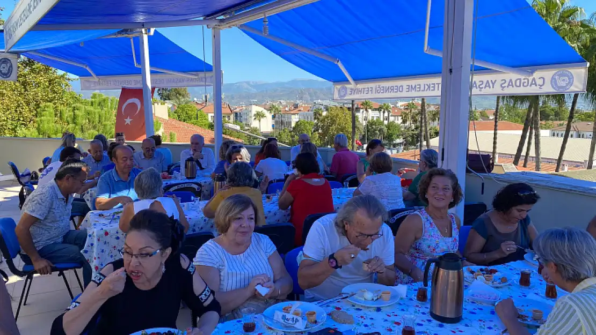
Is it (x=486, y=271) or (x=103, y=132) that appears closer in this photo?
(x=486, y=271)

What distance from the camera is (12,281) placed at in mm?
4316

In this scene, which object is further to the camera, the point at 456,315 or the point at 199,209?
the point at 199,209

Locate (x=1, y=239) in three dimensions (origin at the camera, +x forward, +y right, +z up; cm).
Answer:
(309, -209, -51)

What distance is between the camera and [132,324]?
1.84m

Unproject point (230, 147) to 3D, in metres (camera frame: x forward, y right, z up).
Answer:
(5.51, -0.85, 0.25)

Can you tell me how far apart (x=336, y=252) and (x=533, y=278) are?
118 centimetres

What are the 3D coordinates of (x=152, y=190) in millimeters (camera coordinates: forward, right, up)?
(3178, -1057, -163)

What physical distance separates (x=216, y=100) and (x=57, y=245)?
5.01 m

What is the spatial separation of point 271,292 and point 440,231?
1186 mm

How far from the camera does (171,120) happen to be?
45.8 meters

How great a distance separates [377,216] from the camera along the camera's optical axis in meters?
2.29

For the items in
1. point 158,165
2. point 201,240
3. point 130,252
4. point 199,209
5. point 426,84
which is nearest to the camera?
point 130,252

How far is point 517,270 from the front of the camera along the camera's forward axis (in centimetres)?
255

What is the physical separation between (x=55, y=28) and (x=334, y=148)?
466 centimetres

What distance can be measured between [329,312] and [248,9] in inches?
216

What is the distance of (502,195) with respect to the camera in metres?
2.91

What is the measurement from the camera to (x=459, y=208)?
3.90 metres

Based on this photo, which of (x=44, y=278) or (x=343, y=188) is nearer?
(x=44, y=278)

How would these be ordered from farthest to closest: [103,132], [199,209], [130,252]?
[103,132] > [199,209] > [130,252]

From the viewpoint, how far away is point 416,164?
23.5 ft

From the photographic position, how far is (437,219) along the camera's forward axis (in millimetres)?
2850

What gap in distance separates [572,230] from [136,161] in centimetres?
591
